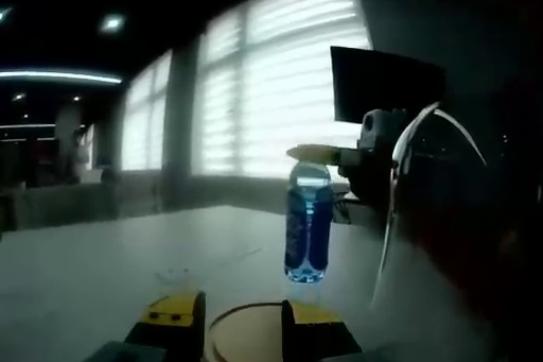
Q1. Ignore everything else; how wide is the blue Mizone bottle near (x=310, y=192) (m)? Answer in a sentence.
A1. From the image, the width of the blue Mizone bottle near (x=310, y=192) is estimated at 0.062 m.

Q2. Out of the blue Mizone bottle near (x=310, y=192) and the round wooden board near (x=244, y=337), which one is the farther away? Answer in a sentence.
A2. Of the blue Mizone bottle near (x=310, y=192) and the round wooden board near (x=244, y=337), the more distant from the viewpoint is the blue Mizone bottle.

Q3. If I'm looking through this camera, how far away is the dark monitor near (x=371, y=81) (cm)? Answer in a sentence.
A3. The dark monitor near (x=371, y=81) lies at roughly 79.8 cm from the camera.

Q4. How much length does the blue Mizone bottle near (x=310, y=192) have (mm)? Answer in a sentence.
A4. Judging from the image, the blue Mizone bottle near (x=310, y=192) is about 170 mm long.

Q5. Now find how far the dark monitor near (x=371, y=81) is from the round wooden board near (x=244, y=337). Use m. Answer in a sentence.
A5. A string stretched from the round wooden board near (x=244, y=337) to the dark monitor near (x=371, y=81) would measure 1.050 m.

